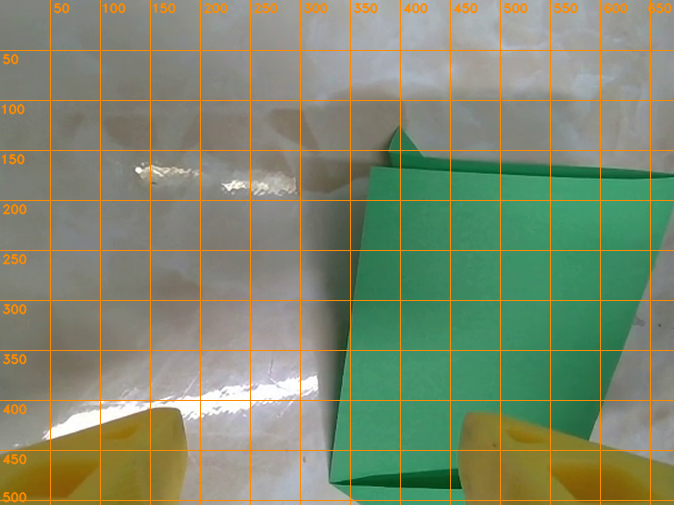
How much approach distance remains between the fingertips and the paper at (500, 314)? 5.9 cm
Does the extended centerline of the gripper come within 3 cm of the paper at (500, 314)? Nope
